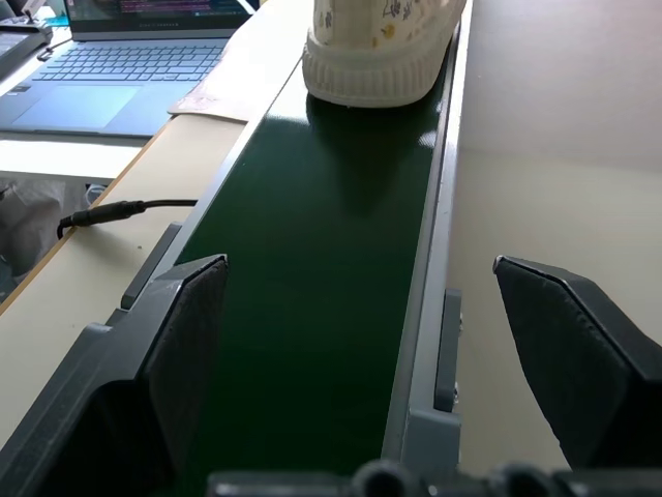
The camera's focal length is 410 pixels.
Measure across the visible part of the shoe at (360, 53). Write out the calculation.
True size ≈ 6.6 cm
Opposite edges: (303, 53), (444, 53)
Apparent size = 444 - 303 = 141 px
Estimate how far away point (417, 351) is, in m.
0.113
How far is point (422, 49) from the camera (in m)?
0.179
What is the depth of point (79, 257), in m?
0.239
